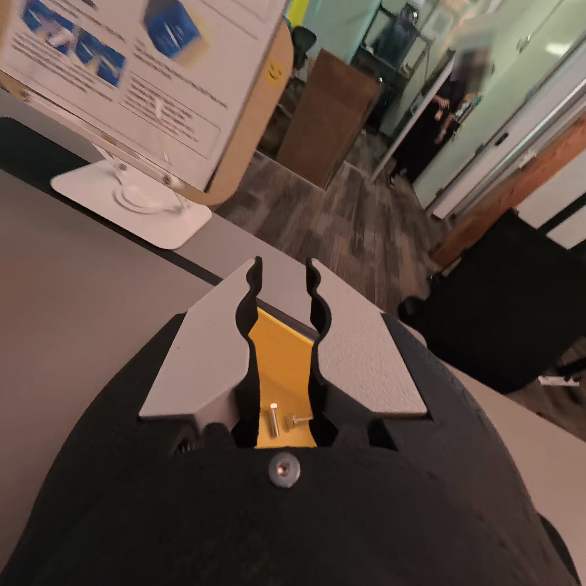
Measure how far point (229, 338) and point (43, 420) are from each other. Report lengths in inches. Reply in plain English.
Around 11.9 inches.
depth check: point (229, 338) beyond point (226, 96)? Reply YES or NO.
NO
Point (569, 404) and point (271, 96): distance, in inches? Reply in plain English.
Close to 125.0 inches.
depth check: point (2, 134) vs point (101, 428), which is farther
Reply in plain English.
Farther: point (2, 134)
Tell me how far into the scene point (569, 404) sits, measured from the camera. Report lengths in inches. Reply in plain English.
Roughly 88.5 inches from the viewpoint.
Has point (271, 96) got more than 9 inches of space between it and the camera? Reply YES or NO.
YES
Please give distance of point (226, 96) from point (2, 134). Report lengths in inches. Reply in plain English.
Around 17.1 inches, point to point.
